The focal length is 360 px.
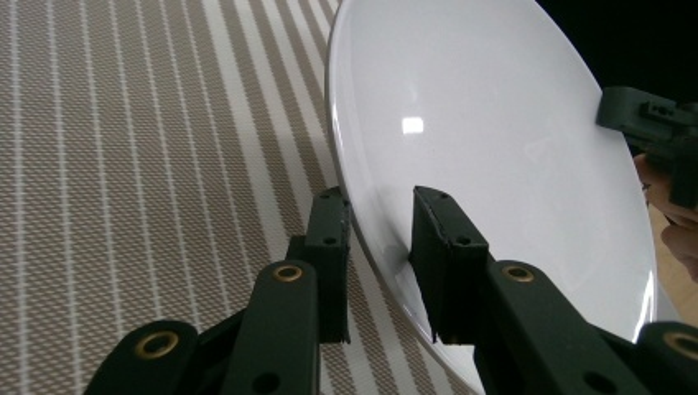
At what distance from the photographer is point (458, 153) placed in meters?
0.16

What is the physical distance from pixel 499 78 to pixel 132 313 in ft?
0.64

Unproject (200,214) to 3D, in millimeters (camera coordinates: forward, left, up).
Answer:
(162, 67, -8)

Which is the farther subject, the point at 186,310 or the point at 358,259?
the point at 358,259

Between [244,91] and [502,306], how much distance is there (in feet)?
0.62

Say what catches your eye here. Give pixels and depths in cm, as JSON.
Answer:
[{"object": "placemat", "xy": [124, 165], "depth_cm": 15.4}]

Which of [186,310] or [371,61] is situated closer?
[371,61]

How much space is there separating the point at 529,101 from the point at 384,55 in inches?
4.09

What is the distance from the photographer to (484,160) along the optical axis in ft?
0.54

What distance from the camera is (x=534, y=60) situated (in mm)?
194

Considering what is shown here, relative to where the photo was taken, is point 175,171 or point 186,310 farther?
point 175,171

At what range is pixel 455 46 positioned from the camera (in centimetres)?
16.5

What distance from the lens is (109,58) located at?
173 mm

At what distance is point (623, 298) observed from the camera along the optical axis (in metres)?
0.18

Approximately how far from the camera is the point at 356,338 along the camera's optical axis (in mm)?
174

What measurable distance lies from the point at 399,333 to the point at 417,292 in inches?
4.09

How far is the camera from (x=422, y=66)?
0.485 ft

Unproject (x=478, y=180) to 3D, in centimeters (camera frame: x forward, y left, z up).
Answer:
(15.9, -5.9, 0.7)
